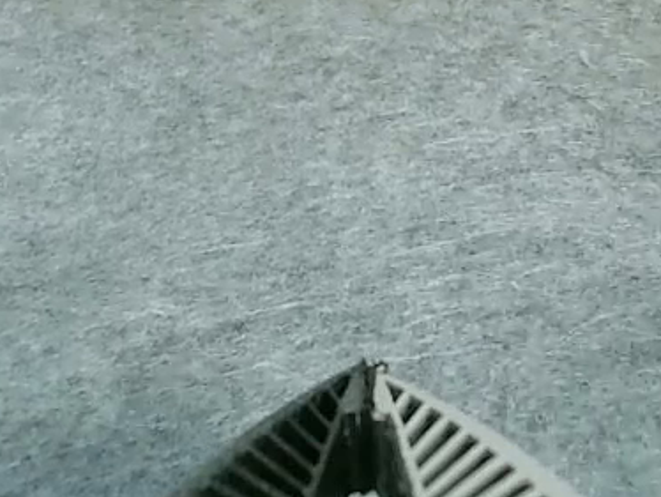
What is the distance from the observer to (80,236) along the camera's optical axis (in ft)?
0.834

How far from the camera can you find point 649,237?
0.230m

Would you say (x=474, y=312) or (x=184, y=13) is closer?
(x=474, y=312)

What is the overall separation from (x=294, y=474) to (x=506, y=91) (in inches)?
7.80

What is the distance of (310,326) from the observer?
0.737 ft

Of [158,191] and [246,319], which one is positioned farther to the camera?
[158,191]

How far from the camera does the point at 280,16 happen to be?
31.1 centimetres

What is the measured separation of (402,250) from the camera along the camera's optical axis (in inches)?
9.33

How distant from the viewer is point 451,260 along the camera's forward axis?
0.764 ft

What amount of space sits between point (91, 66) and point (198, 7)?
47mm

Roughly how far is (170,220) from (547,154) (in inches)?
4.78

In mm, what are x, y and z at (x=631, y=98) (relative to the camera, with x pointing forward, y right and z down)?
(266, 103, -52)

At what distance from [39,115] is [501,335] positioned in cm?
17.7

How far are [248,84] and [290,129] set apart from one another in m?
0.029

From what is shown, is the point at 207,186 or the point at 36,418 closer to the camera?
the point at 36,418

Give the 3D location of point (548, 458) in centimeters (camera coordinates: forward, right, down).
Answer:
(19.3, 5.4, 5.2)

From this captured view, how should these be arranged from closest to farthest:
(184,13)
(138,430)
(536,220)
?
(138,430), (536,220), (184,13)

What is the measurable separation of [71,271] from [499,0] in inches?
7.23

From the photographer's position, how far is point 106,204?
0.857ft

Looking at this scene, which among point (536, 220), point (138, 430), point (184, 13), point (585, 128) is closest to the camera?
point (138, 430)

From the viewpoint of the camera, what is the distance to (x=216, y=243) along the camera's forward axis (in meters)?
0.246

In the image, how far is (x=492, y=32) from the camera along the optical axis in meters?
0.294

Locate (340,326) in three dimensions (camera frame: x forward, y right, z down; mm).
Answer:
(223, 3, 22)
